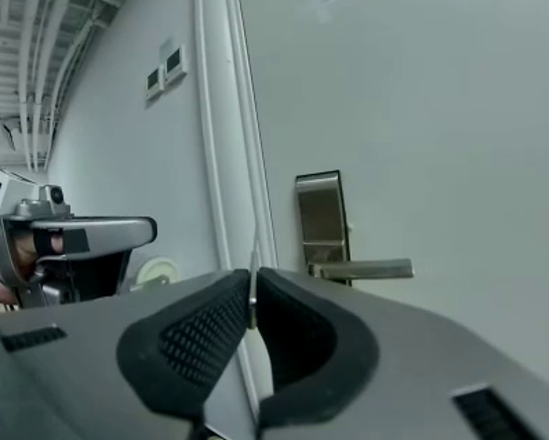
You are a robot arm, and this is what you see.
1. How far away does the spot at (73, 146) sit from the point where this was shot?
Approx. 115.0 cm.
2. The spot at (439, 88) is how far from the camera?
Approx. 20.0 cm.
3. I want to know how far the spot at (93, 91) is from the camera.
Approx. 79.8 cm.
